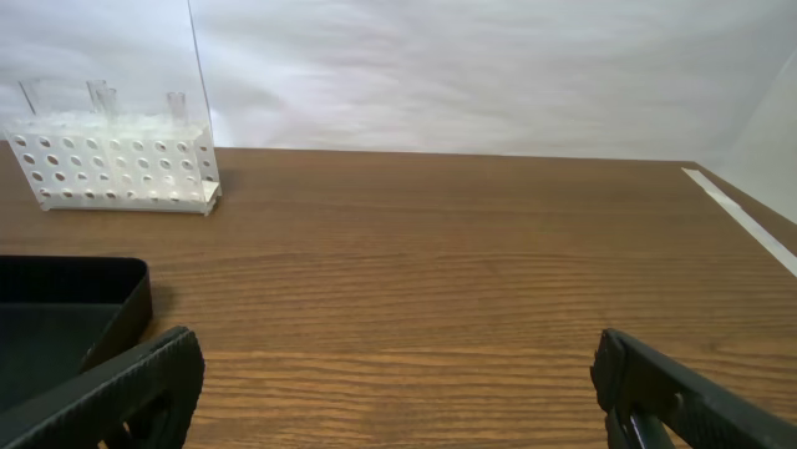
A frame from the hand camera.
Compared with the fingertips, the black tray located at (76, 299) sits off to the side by 270 mm to the left.
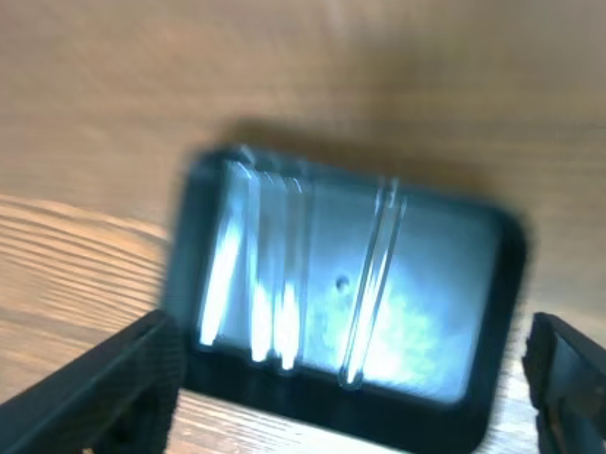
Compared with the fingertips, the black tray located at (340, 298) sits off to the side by 14 mm to the left.
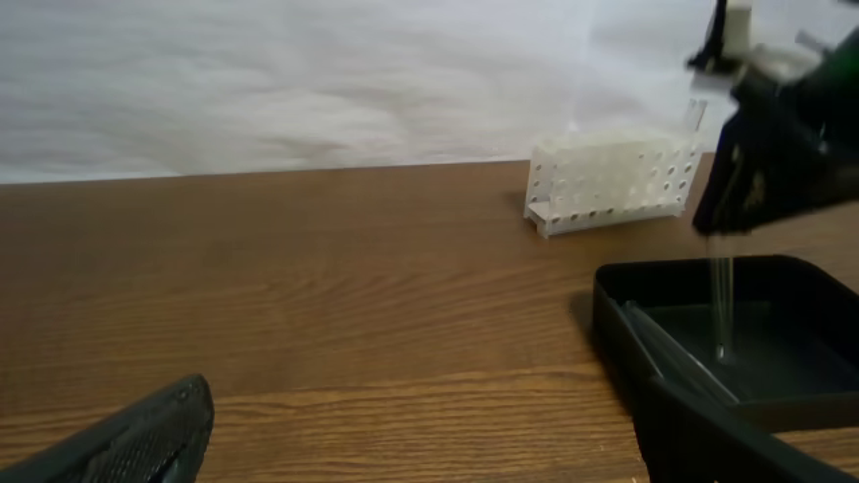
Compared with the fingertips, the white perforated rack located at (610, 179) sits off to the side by 182 mm to the right.
